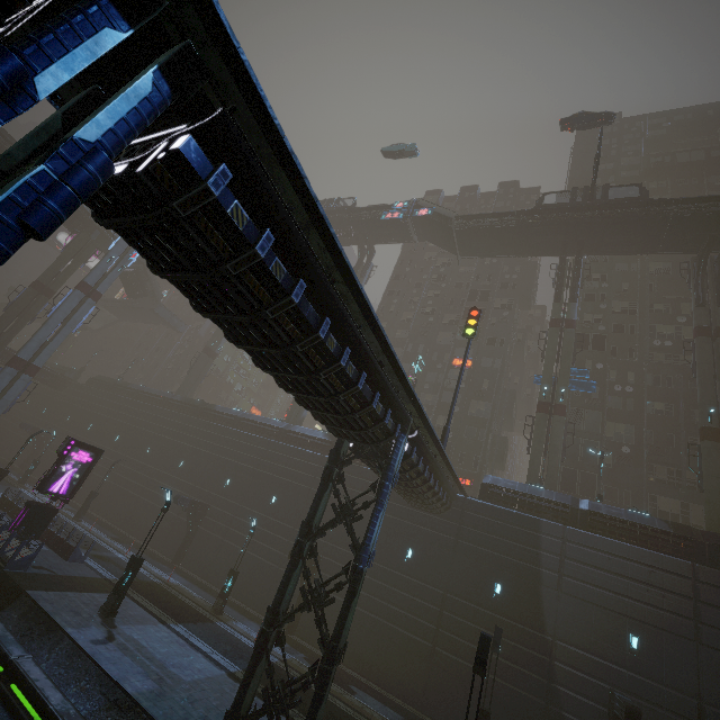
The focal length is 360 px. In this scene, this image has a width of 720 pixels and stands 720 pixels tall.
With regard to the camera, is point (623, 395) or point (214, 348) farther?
point (214, 348)

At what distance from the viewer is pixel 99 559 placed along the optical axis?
23.4 metres

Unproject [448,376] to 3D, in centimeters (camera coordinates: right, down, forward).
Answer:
(1025, 189, 4178)

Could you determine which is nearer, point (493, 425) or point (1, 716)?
point (1, 716)

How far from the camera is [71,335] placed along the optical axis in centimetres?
6825

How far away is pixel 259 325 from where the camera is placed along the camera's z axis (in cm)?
862

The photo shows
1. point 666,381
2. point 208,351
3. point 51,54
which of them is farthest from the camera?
point 208,351

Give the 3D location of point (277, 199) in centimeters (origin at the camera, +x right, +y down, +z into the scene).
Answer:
(-158, -305, 686)

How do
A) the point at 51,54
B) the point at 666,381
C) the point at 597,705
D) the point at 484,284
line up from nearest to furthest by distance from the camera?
the point at 51,54 → the point at 597,705 → the point at 666,381 → the point at 484,284

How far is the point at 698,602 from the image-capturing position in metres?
18.5

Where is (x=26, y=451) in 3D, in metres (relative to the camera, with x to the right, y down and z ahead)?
(-43.29, 11.90, 46.72)

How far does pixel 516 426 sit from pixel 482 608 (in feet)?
135

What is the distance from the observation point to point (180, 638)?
17.1 meters

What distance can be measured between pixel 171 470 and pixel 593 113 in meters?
52.4

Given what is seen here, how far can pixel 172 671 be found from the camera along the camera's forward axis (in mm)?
14117

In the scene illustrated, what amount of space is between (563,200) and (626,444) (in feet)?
132

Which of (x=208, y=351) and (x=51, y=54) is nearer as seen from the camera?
(x=51, y=54)

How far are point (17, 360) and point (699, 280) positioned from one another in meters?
60.4

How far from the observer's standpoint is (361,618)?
23.2 m

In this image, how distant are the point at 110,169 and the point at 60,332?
130ft

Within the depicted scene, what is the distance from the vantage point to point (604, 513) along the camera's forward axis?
22.2 m

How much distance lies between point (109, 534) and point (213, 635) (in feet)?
58.1

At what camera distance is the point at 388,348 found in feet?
36.6
